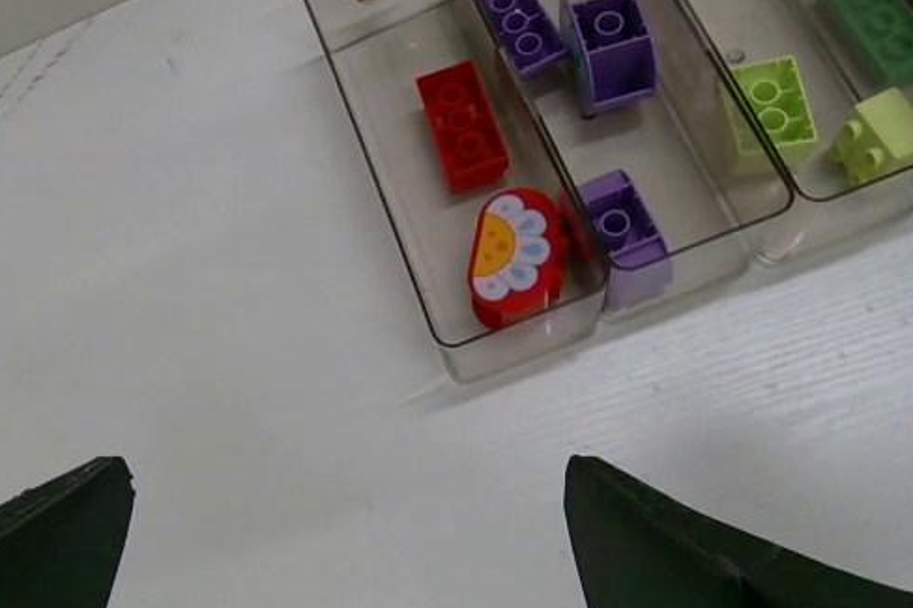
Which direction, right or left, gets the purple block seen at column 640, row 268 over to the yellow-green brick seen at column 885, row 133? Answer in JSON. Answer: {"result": "right"}
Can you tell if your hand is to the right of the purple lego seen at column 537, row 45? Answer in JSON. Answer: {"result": false}
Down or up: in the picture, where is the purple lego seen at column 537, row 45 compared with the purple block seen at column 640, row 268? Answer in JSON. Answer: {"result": "up"}
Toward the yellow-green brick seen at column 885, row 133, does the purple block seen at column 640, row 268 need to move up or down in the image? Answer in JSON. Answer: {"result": "up"}
